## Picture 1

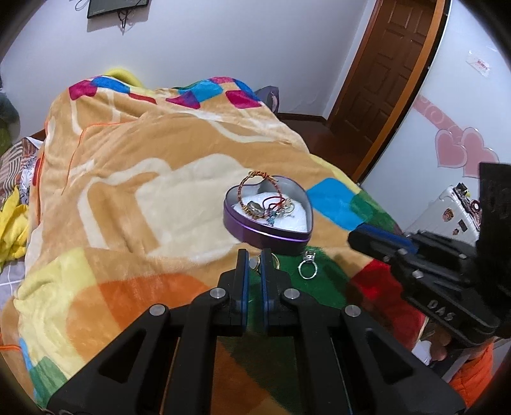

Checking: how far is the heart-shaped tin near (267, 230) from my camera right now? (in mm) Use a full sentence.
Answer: The heart-shaped tin near (267, 230) is at a depth of 189 millimetres.
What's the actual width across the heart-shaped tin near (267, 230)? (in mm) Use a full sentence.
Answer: The real-world width of the heart-shaped tin near (267, 230) is close to 97 millimetres.
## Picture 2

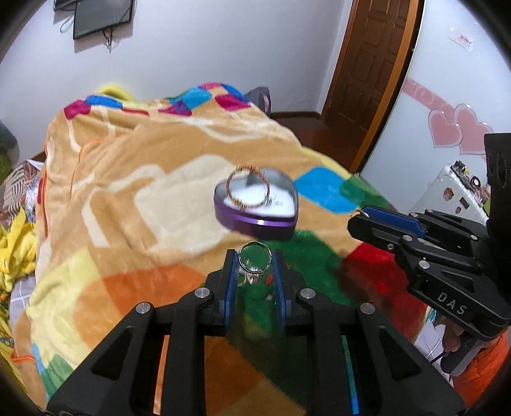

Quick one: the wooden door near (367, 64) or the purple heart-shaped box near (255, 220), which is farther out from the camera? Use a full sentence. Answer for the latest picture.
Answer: Of the purple heart-shaped box near (255, 220) and the wooden door near (367, 64), the camera is farther from the wooden door.
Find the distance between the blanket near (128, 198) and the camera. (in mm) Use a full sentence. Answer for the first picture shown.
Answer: The camera is separated from the blanket near (128, 198) by 202 millimetres.
